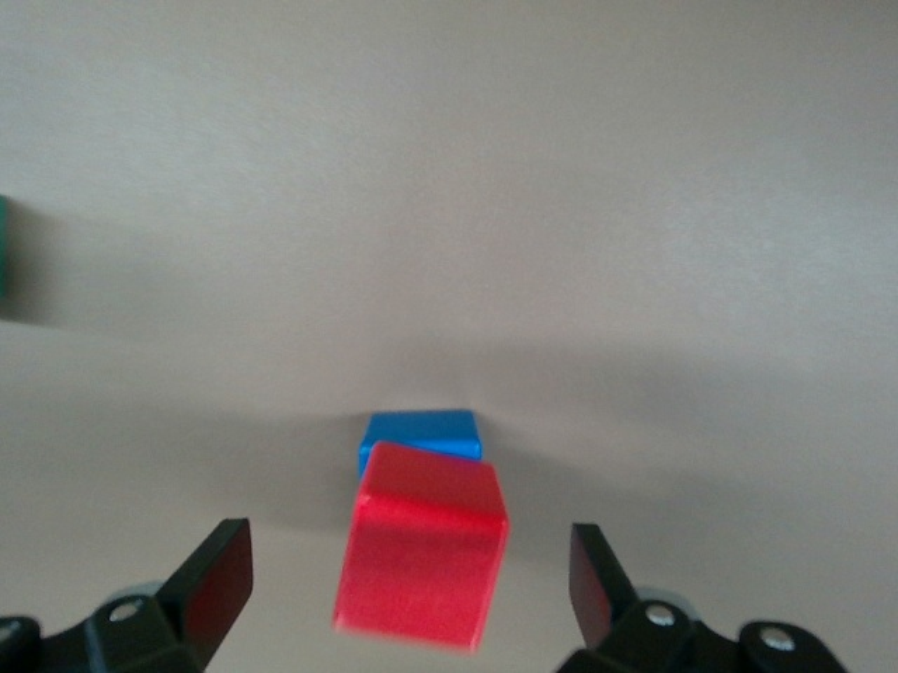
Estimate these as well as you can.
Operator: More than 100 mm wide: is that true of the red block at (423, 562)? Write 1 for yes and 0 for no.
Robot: 0
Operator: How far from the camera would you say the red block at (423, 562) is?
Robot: 172 mm
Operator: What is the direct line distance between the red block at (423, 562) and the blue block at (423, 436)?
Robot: 63 mm
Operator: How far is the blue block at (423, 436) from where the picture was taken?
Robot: 227 mm
